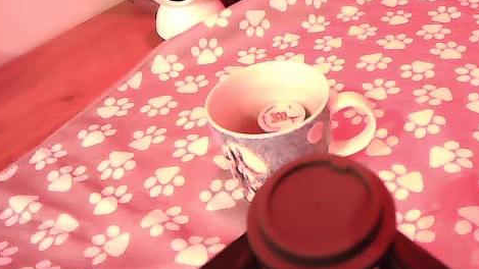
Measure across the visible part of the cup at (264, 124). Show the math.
Physical span ≈ 8.5 cm
Edges: (221, 144), (340, 92)
Span in the image = √((340 − 221)² + (144 − 92)²) = 130 px
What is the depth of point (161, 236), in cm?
31.8
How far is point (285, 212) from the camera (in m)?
0.106
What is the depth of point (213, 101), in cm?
30.9
